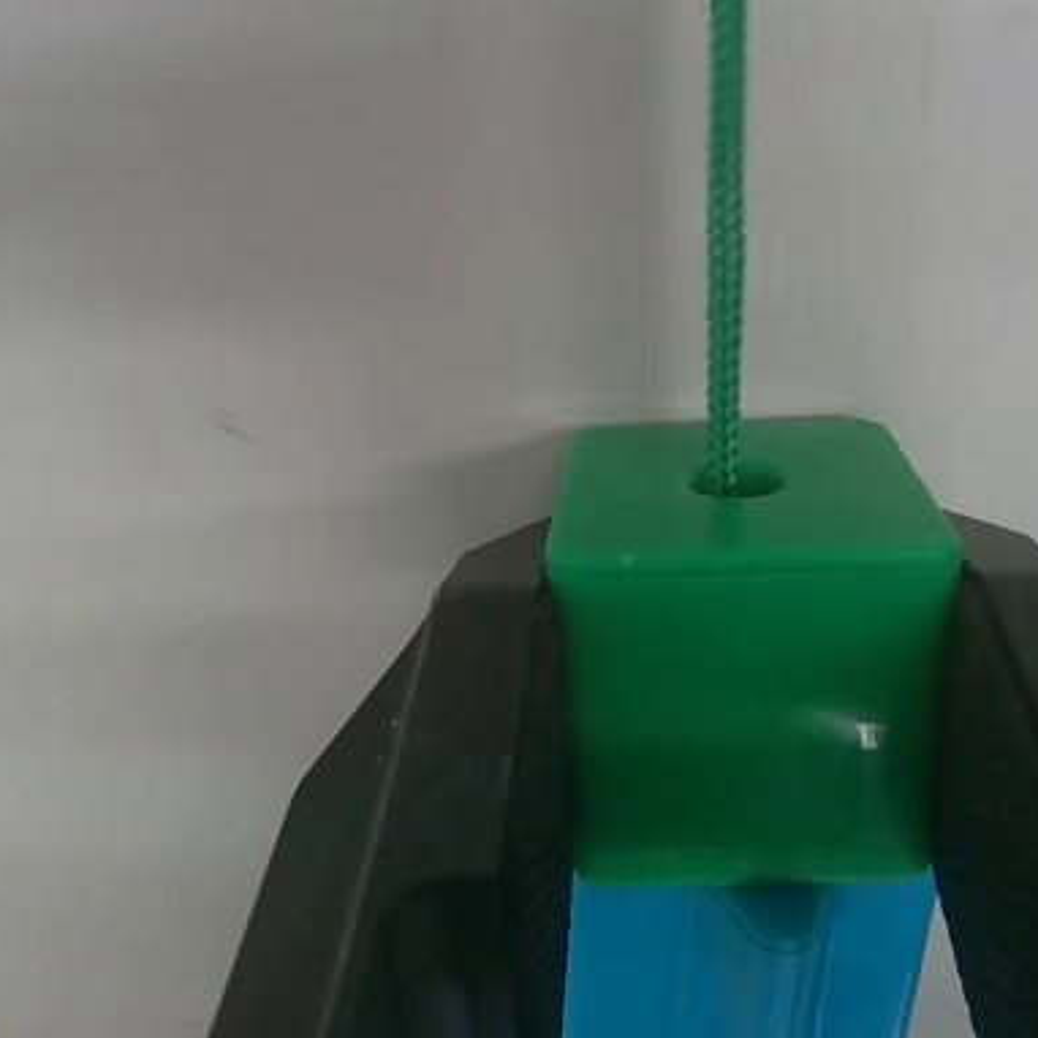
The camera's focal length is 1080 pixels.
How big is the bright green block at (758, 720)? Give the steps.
True span ≈ 3.5 cm
Opposite edges: (752, 426), (762, 880)
Span in the image = √((762 - 752)² + (880 - 426)²) = 454 px
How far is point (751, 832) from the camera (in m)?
0.080
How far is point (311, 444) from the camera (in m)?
0.096
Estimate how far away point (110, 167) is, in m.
0.087
